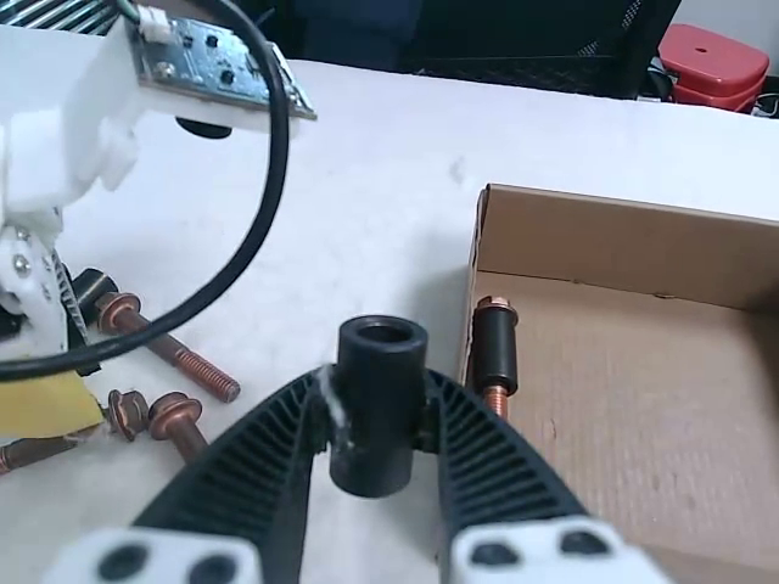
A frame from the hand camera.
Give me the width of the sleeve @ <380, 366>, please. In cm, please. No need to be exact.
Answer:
About 2cm
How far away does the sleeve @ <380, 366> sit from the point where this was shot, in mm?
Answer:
About 116mm
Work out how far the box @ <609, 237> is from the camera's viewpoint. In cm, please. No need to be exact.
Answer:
About 30cm
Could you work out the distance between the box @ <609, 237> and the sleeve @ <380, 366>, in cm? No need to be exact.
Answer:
About 22cm
